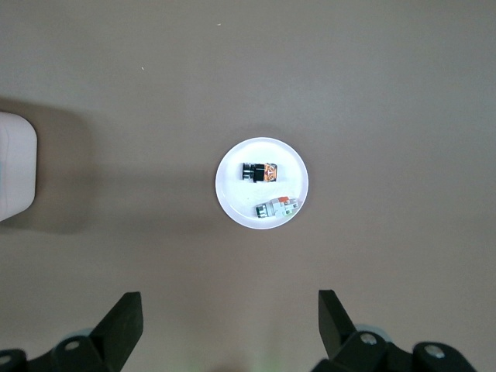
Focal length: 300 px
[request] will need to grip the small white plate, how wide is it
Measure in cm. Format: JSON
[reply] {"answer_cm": 18.6}
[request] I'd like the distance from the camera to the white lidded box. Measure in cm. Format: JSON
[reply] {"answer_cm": 52.5}
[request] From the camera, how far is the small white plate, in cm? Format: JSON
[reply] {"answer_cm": 61.5}
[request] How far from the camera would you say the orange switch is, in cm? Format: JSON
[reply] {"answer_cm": 59.2}
